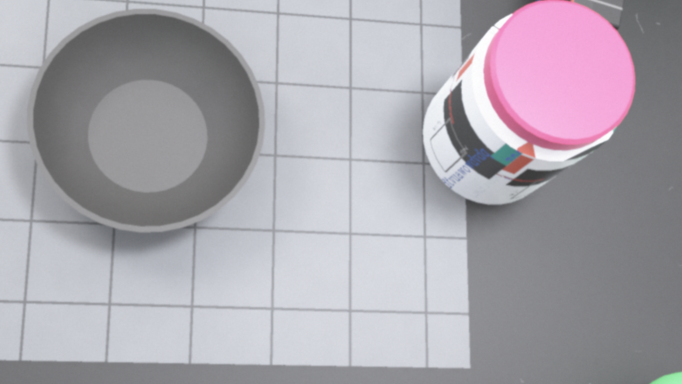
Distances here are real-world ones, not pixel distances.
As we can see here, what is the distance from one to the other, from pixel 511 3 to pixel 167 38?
21.2cm

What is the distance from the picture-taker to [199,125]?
57.0cm

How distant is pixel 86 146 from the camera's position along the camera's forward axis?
55.4cm

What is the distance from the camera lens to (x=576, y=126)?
19.05 inches

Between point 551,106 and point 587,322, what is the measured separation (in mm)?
160

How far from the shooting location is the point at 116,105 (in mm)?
564

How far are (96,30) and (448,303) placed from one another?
0.791ft

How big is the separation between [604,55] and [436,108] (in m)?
0.106

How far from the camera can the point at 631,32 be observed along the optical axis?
0.639 m

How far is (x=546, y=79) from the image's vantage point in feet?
1.597

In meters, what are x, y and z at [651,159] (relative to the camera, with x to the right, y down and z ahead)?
(0.187, -0.019, 0.621)

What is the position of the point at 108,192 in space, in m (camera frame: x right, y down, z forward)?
(-0.123, 0.000, 0.547)

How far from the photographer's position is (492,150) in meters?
0.514

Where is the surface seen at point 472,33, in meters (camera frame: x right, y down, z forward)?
(0.079, -0.095, 0.619)

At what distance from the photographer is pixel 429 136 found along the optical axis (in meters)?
0.579

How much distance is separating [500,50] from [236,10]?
17.8 cm

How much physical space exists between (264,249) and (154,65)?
118mm

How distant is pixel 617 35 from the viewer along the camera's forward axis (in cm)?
50.0
